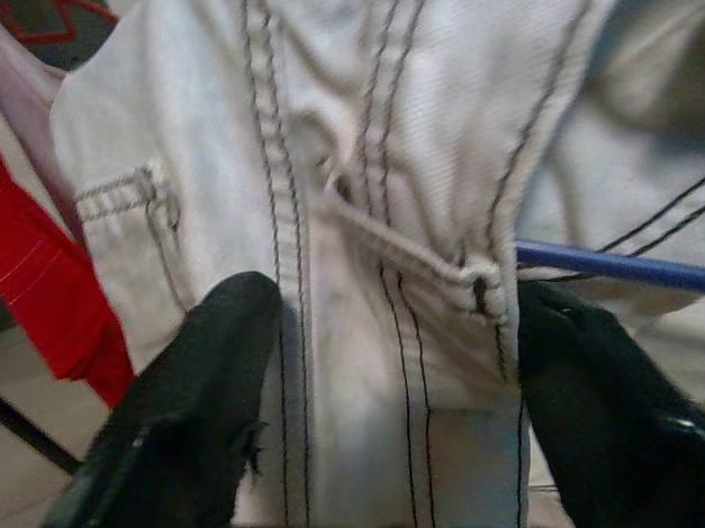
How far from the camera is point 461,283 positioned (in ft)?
0.27

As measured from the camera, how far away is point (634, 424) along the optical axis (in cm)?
6.2

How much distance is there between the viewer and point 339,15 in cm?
9.2

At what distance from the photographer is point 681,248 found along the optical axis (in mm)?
89

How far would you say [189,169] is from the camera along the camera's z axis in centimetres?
11.8

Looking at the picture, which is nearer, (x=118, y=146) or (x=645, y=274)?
(x=645, y=274)

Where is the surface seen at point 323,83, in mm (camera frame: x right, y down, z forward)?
(-6, -39, 98)

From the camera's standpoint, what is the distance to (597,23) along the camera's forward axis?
0.07 metres

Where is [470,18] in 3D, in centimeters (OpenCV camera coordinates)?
(1.9, -4.0, 7.5)

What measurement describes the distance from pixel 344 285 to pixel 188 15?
3.05 inches

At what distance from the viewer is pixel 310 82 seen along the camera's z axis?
100mm

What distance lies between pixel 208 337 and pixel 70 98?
0.12 meters

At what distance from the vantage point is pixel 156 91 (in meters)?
0.12

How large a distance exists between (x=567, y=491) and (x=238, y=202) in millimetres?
93

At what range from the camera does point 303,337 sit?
11.6 cm

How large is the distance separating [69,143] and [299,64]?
0.09m

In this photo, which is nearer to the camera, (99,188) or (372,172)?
(372,172)

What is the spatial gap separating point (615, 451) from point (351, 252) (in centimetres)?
6.5

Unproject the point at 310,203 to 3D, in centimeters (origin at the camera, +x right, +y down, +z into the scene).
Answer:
(-1.0, -1.4, 11.1)

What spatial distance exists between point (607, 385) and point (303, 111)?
8.0cm

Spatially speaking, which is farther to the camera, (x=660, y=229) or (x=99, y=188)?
(x=99, y=188)
